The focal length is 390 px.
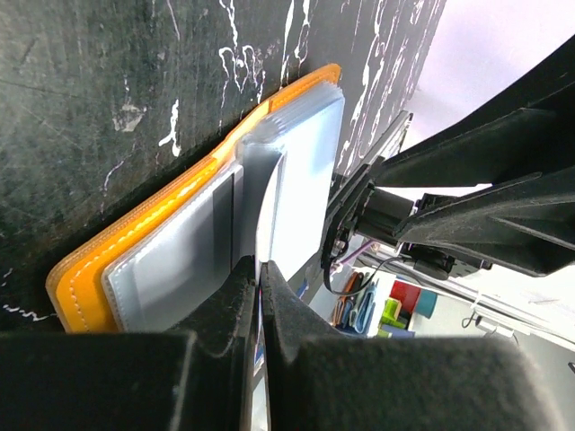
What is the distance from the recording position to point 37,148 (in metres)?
0.068

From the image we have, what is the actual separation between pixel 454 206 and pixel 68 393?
0.157m

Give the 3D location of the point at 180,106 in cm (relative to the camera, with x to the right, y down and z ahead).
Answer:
(-2.9, -2.9, 10.2)

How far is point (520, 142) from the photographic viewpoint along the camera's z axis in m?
0.187

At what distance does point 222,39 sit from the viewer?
0.108 meters

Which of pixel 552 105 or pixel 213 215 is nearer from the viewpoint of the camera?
pixel 213 215

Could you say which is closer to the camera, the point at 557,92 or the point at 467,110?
the point at 557,92

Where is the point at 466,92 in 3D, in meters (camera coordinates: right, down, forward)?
(0.288, -0.199, 0.644)

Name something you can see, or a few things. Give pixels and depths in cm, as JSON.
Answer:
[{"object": "thin credit card", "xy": [266, 224], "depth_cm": 15.8}]

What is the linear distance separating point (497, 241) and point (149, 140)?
0.161 m

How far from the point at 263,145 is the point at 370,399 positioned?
4.52 inches

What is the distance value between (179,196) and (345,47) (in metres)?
0.149

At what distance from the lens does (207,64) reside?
106 mm

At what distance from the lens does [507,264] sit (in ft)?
0.613

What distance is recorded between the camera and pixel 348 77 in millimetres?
243

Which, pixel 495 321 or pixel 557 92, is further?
pixel 495 321

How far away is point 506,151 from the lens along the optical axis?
7.50 inches

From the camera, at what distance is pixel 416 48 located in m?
0.463
